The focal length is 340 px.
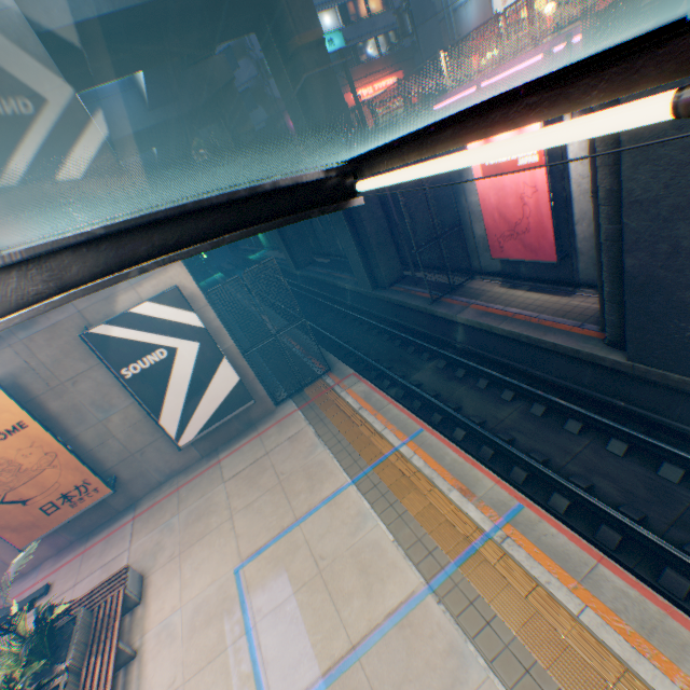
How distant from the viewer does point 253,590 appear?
7273 millimetres

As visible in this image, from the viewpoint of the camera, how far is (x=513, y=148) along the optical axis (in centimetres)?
152

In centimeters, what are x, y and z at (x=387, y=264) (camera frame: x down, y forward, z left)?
(-423, 1819, -225)

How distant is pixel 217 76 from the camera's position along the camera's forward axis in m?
23.5

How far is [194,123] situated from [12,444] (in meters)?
24.5

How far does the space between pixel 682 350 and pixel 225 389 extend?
11.6 meters

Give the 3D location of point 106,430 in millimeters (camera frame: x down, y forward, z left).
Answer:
(2620, 10547, 7300)

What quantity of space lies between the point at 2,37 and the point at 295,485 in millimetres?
12295

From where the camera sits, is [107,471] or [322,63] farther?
[322,63]

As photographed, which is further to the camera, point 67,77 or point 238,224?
point 67,77

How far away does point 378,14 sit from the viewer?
32.2 m

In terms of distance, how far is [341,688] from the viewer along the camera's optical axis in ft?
17.6

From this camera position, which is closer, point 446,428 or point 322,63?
point 446,428

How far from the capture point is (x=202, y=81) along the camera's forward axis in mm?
23172

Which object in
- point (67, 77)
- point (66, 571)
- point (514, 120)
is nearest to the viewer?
point (514, 120)

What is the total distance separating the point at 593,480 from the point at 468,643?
4626 millimetres

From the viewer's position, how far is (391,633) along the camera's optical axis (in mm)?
5699

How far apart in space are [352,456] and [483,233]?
33.5 ft

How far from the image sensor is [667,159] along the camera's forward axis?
5.81m

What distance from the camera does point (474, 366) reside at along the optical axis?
11867 mm

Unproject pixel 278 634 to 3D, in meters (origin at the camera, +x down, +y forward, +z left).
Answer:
(5.34, 6.37, 1.22)

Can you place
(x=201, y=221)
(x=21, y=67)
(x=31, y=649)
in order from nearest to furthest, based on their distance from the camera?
(x=201, y=221) < (x=31, y=649) < (x=21, y=67)

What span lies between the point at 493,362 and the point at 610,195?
6471 millimetres
